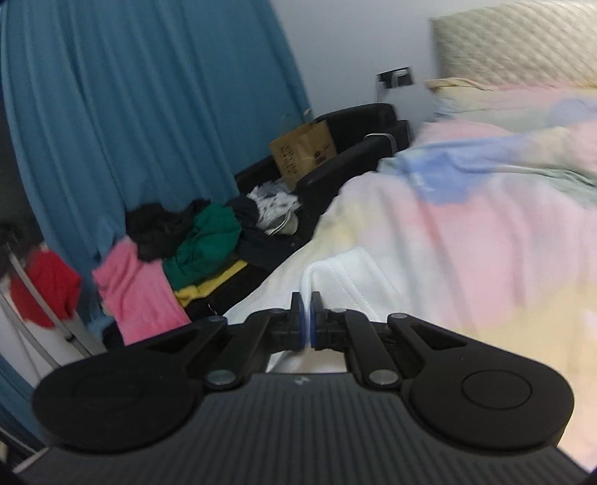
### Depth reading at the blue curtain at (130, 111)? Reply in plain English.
Relative to the camera, the blue curtain at (130, 111) sits at a depth of 1.07 meters.

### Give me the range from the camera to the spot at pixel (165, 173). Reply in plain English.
The spot at pixel (165, 173) is at a depth of 1.26 meters.

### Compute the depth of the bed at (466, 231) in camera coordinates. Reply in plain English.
Looking through the camera, the bed at (466, 231) is about 0.37 meters away.

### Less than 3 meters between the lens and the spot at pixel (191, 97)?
yep

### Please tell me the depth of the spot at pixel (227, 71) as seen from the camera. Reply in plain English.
The photo places the spot at pixel (227, 71) at a depth of 1.32 meters.

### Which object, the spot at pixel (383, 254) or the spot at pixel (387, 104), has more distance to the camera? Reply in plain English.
Checking the spot at pixel (383, 254) against the spot at pixel (387, 104), the farther from the camera turns out to be the spot at pixel (387, 104).

